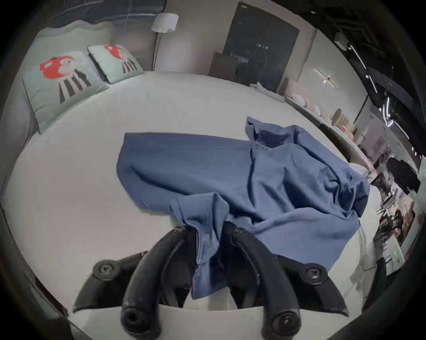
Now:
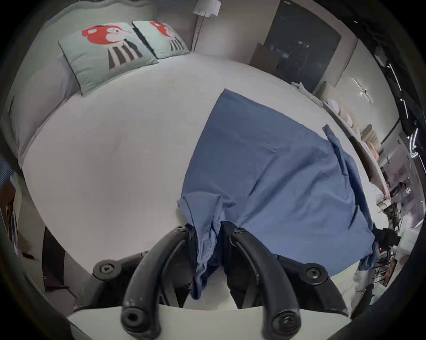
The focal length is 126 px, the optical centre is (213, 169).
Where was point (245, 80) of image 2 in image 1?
[191, 90]
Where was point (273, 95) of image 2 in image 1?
[220, 100]
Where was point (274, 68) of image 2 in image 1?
[233, 74]
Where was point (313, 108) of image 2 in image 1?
[272, 105]
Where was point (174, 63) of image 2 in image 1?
[122, 88]
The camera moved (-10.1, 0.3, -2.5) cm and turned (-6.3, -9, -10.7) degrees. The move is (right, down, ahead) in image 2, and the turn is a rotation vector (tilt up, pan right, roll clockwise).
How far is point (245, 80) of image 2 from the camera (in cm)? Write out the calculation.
Same point in image 1: (191, 90)
Lens distortion: too large to triangulate
Depth ≈ 46.1 cm
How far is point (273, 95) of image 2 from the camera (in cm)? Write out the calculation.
Same point in image 1: (220, 100)
Lens distortion: too large to triangulate
Depth ≈ 42.4 cm
